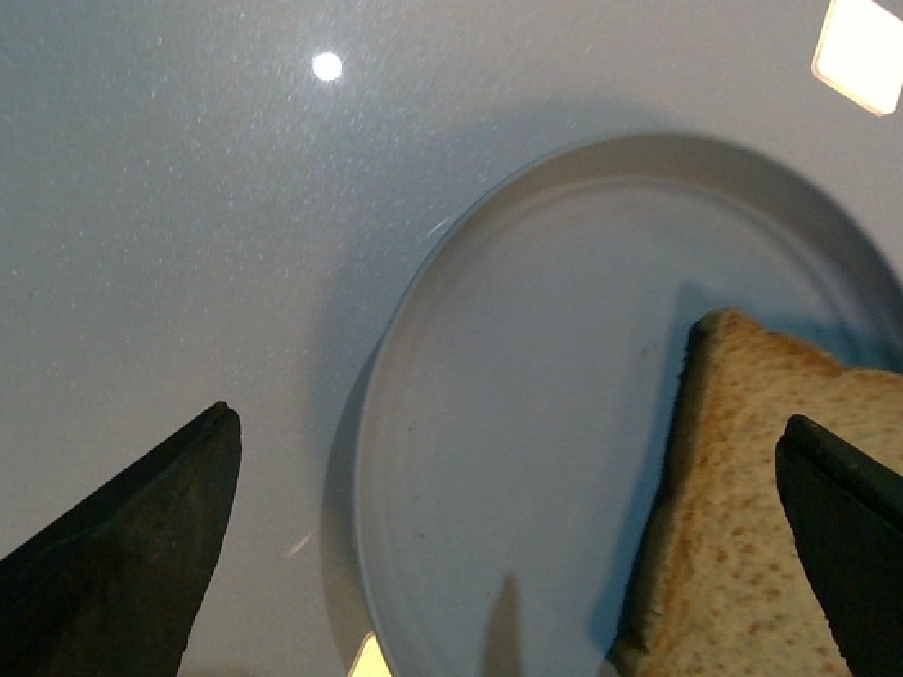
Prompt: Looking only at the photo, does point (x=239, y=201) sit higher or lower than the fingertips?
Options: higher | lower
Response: higher

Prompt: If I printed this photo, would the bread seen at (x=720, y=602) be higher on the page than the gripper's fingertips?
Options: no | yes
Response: no

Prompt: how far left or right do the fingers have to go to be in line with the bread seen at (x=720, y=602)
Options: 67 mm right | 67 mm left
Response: 67 mm right

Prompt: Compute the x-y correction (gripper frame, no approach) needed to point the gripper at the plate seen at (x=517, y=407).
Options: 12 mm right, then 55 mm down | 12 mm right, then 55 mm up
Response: 12 mm right, then 55 mm down

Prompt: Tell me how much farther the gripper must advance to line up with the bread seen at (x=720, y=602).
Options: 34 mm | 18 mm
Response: 34 mm

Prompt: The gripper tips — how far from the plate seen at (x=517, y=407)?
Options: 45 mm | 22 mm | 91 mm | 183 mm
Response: 91 mm

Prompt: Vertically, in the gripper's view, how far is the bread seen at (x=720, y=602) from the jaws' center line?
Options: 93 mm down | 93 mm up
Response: 93 mm down

